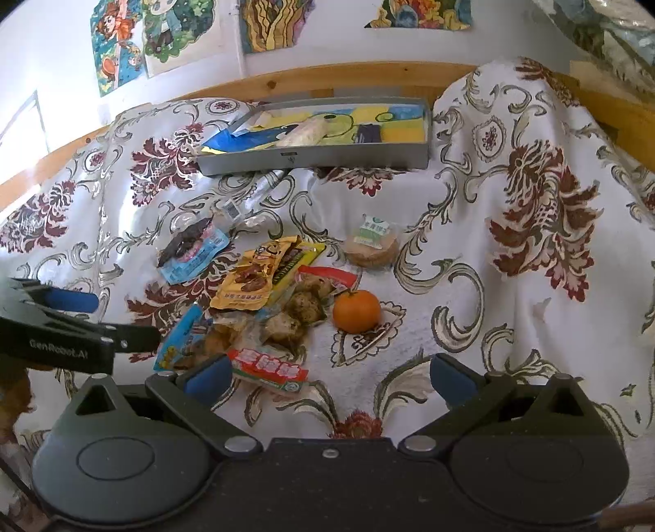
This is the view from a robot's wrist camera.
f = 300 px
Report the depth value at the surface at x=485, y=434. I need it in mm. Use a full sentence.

The range from the camera to the surface at x=485, y=434 is 56mm.

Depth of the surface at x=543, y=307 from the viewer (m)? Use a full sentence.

The distance from the camera to the surface at x=543, y=307 is 0.165m.

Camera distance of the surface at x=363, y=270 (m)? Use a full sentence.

The range from the camera to the surface at x=363, y=270 is 0.290m.

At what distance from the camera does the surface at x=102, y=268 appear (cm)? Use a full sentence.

The camera is separated from the surface at x=102, y=268 by 31.7cm.

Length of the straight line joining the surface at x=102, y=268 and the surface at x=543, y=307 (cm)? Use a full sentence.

A straight line from the surface at x=102, y=268 to the surface at x=543, y=307 would be 46.5cm long.

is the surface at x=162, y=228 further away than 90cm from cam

no

